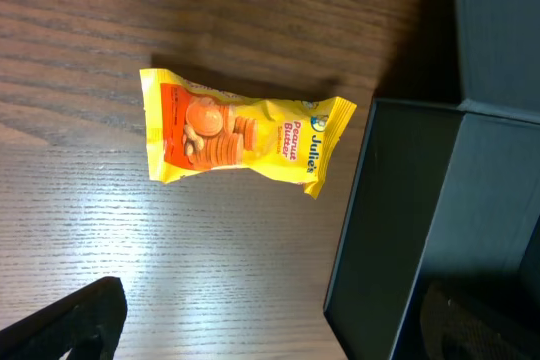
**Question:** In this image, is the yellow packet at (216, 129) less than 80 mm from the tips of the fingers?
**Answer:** No

